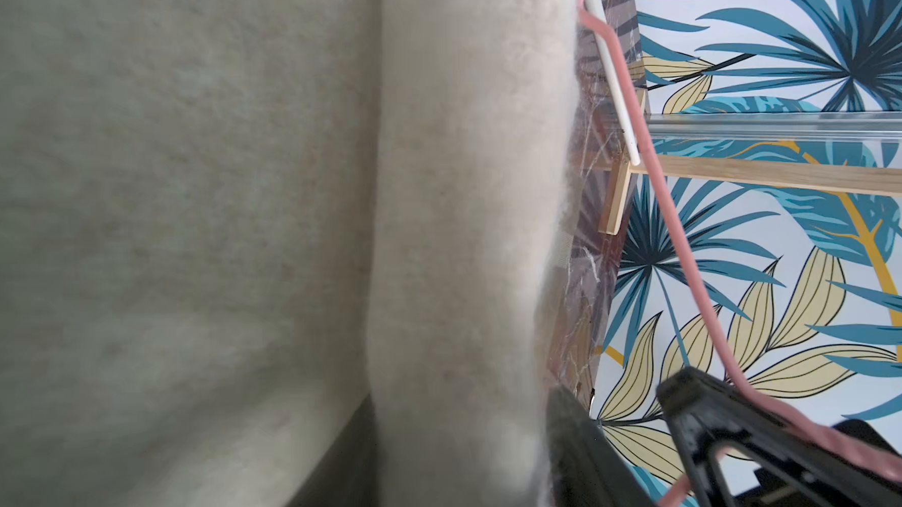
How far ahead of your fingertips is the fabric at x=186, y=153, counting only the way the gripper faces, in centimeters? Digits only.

0.8

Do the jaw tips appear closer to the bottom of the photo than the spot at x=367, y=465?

no

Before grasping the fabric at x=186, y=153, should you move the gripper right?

no

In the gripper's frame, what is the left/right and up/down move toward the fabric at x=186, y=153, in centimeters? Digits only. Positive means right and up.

(-6.0, 6.5)

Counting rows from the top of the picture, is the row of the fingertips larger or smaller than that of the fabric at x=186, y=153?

larger

